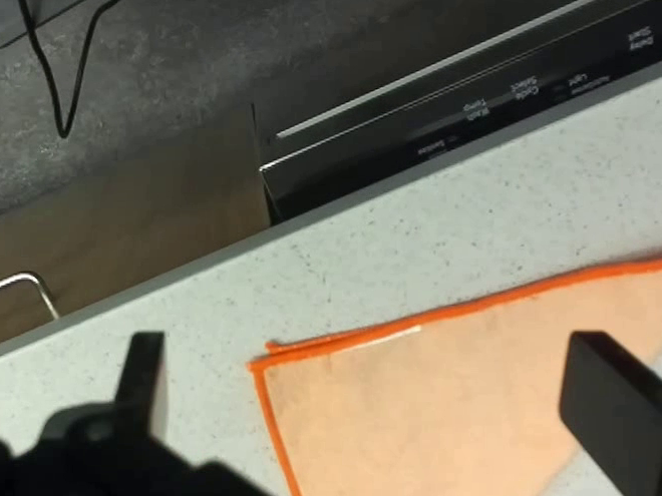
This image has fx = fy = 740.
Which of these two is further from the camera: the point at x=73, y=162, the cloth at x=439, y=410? Probably the point at x=73, y=162.
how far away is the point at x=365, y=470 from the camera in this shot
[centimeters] I'd say 46.0 cm.
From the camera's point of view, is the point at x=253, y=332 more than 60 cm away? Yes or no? no
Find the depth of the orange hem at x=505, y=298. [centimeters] It's about 43.0 cm away.
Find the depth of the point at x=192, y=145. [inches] Roughly 40.7 in from the viewpoint.
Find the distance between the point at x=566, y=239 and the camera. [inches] The depth is 17.0 in.
